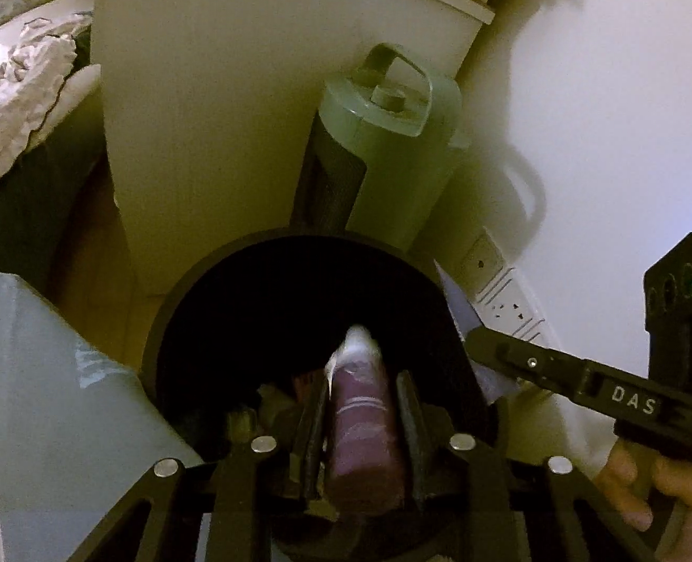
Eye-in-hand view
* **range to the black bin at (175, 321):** 197mm
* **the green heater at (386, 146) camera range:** 312mm
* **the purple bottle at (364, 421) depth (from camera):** 89mm
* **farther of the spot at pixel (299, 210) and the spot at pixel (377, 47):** The spot at pixel (299, 210)
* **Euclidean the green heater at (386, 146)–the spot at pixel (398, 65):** 203mm
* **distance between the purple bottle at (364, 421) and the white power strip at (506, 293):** 406mm
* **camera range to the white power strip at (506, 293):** 426mm
